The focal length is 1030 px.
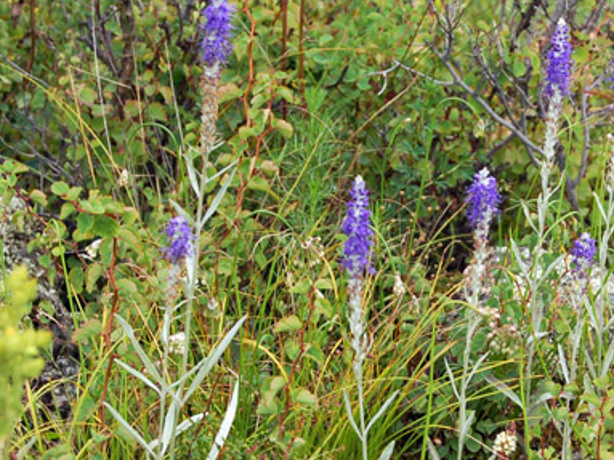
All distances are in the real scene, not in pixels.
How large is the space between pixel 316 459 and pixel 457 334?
0.63 meters

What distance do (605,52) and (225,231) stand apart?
4.97ft

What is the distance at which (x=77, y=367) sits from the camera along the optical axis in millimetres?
3139

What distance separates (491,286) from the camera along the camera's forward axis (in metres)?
3.05

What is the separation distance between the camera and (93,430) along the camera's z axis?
2.42 m

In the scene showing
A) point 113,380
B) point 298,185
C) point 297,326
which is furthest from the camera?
point 298,185

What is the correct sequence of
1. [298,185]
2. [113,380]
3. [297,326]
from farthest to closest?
[298,185] → [113,380] → [297,326]

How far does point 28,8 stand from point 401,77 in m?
1.53

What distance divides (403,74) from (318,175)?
0.52 m

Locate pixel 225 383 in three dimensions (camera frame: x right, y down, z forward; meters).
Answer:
(-0.21, 0.40, 2.72)

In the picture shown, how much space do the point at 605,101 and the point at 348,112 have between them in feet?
3.40

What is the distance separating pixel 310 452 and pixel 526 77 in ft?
5.36

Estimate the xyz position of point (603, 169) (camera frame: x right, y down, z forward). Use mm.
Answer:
(903, -189, 3084)

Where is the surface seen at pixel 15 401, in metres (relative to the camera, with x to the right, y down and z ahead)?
(-0.44, 0.26, 1.63)

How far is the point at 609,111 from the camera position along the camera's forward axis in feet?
11.4

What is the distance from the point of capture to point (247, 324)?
3033 millimetres

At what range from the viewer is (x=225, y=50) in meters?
2.38

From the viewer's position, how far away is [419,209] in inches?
136

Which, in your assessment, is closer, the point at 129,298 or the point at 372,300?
the point at 129,298

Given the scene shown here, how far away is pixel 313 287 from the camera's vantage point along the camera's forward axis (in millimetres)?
2623

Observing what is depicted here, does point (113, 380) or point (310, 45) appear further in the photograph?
point (310, 45)

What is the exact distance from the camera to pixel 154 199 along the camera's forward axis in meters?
3.34

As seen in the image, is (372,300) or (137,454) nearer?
(137,454)
